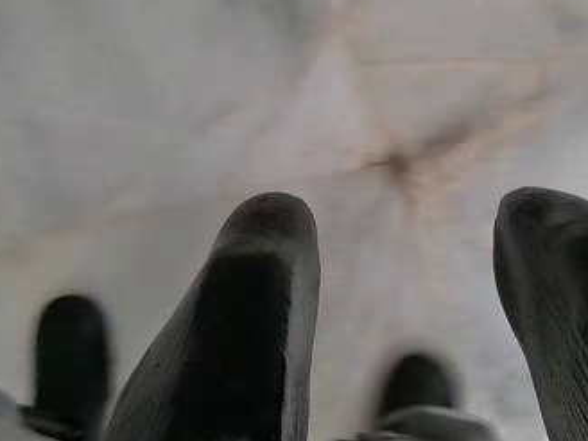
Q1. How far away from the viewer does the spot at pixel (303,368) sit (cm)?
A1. Estimated at 6.9 cm.

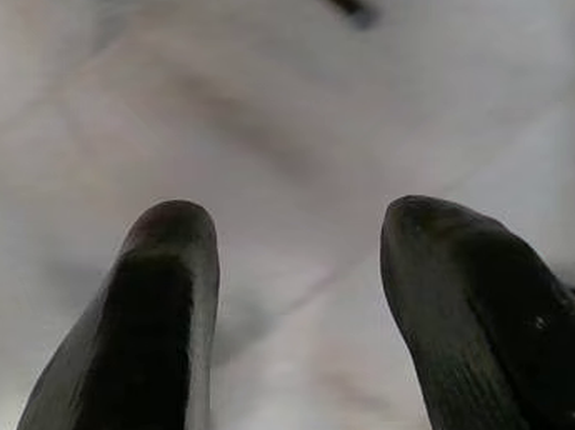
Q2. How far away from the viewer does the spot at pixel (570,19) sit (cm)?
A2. Estimated at 80.0 cm.

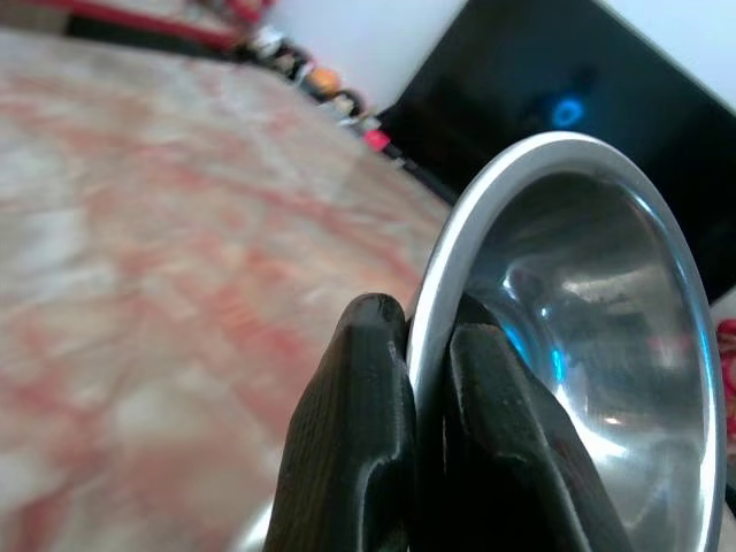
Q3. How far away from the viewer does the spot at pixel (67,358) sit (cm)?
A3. Estimated at 21.4 cm.

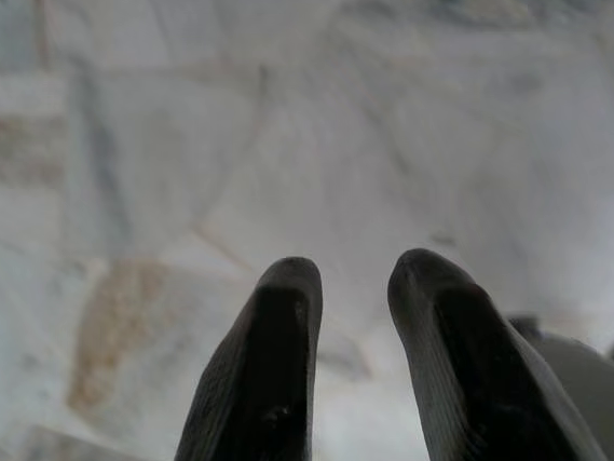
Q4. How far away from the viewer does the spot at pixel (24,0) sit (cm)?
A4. Estimated at 91.1 cm.

